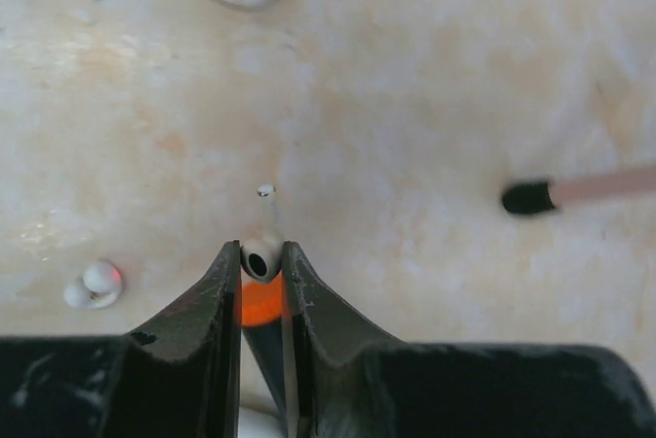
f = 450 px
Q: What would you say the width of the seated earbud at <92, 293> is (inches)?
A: 1.0in
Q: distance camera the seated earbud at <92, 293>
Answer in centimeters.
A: 22.1cm
